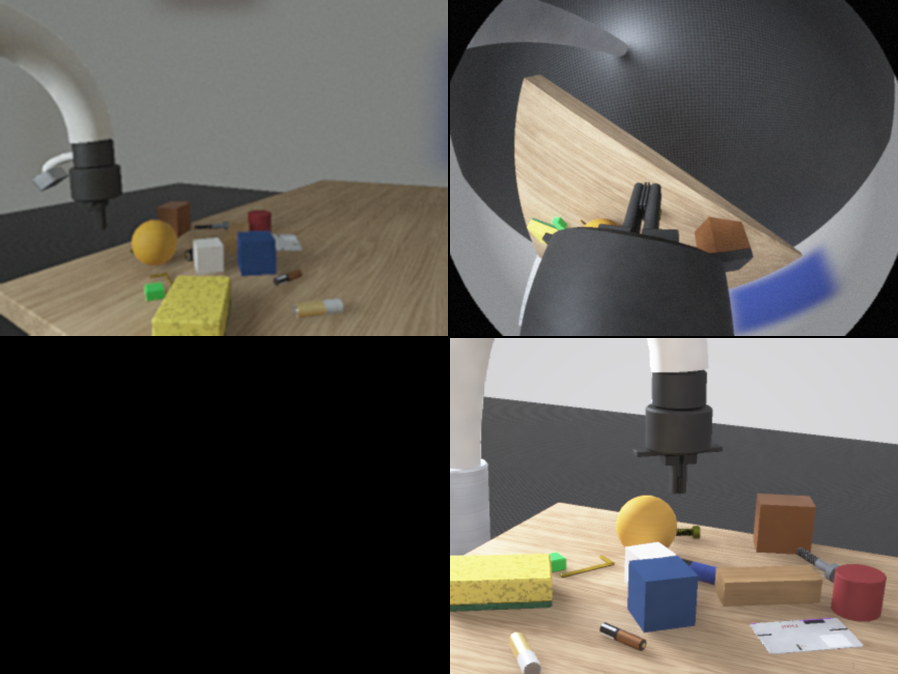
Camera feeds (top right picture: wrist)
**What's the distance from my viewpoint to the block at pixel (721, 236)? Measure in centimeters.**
16.7

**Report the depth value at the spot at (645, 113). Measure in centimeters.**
81.4

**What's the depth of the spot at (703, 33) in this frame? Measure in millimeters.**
548

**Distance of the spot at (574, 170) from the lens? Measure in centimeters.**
13.9

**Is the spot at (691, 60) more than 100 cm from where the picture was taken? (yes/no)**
No

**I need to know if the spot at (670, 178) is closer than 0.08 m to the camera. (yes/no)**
No

